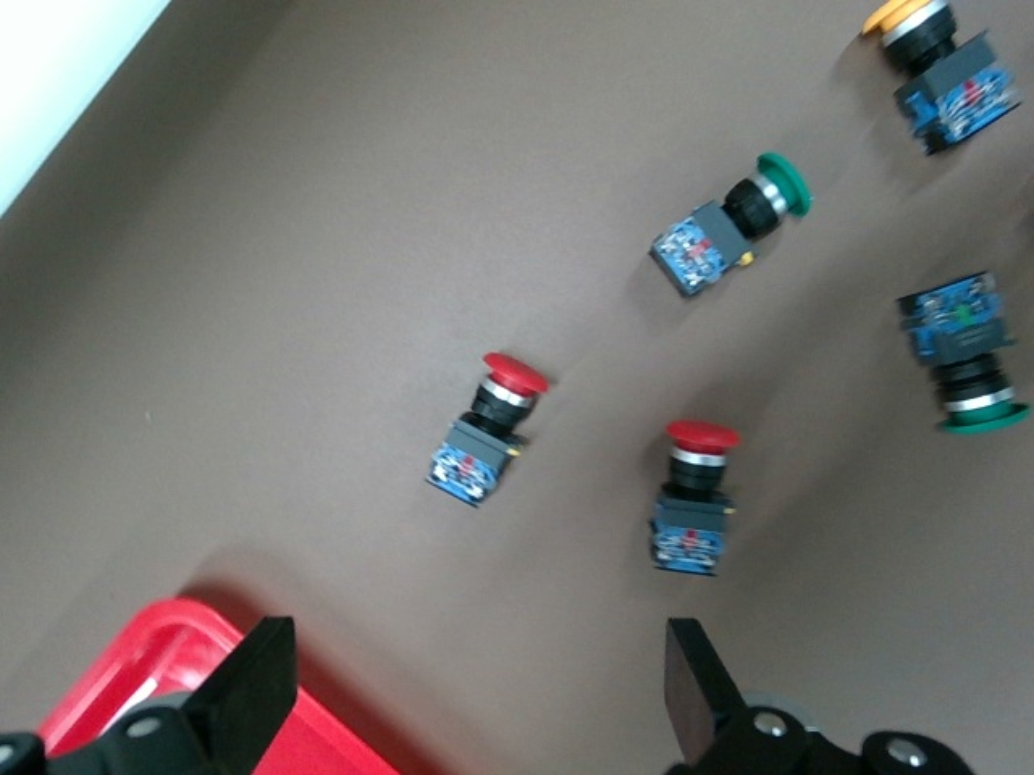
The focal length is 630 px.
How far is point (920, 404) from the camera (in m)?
0.340
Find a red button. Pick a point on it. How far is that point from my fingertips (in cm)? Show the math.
Where the fingertips would meet: at (482, 631), depth ≈ 16.4 cm
Red button: at (514, 375), depth ≈ 32.2 cm
Ahead = object depth - fingertip depth = 32.2 - 16.4 = 15.8 cm
Right of the fingertips ≈ 0.6 cm
Down from the fingertips ≈ -7.2 cm
Distance = √(ahead² + right² + down²) = √(15.8² + 0.6² + (-7.2)²) = 17.4 cm
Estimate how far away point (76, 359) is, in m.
0.372
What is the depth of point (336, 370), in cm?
36.2
